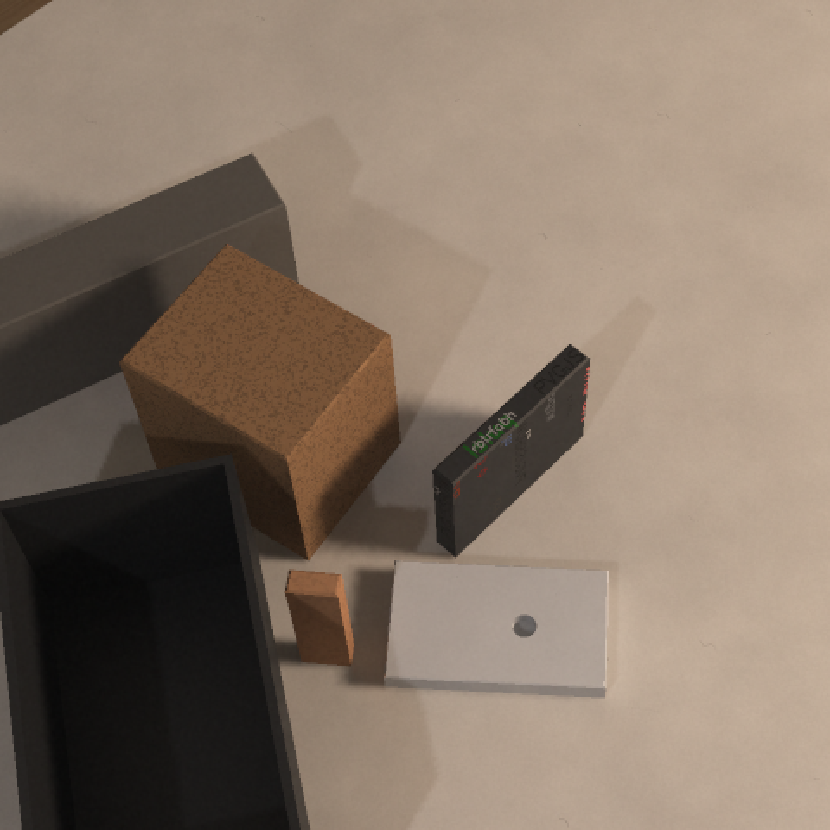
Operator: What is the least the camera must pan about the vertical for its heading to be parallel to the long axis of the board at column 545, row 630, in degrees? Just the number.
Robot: 82
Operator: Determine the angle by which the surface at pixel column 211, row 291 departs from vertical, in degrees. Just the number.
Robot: 90
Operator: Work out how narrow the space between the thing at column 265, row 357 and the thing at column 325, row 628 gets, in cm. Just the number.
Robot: 2.9
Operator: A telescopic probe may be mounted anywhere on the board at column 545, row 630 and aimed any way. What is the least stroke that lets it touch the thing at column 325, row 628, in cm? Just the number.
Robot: 1.1
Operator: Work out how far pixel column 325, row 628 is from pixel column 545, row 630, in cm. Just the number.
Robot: 7.2
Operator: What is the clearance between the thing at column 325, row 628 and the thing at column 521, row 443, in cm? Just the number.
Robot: 4.5
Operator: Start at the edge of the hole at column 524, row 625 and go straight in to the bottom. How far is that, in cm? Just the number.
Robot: 0.5
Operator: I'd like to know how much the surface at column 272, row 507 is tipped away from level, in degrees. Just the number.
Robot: 90
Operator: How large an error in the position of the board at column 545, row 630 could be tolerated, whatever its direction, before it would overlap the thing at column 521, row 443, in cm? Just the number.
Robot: 0.5
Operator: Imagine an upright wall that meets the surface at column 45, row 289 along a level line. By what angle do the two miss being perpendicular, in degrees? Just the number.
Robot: 0
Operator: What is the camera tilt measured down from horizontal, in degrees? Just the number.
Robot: 59
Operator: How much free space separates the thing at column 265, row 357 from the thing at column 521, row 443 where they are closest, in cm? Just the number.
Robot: 3.2
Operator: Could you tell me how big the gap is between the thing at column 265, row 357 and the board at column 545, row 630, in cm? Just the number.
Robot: 2.6
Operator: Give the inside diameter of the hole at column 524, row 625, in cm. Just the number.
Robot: 0.8
